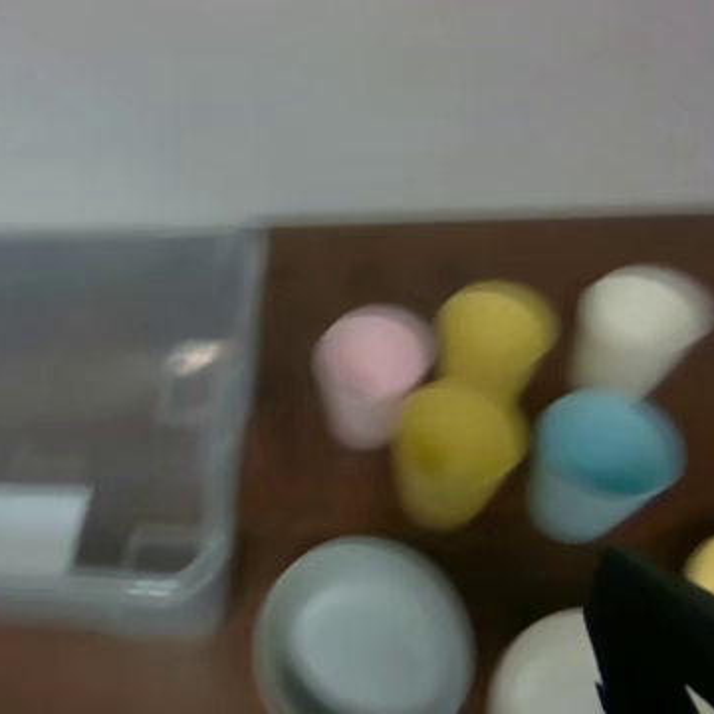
Suppose the image is cut in two down the middle and only the left piece is saved. Is the cup in the saved piece? Answer in JSON.
=> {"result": "no"}
Would shifting the gripper to the right, as the camera sees it, shrink its sideways misalignment with the cup? Answer in JSON.
=> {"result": "yes"}
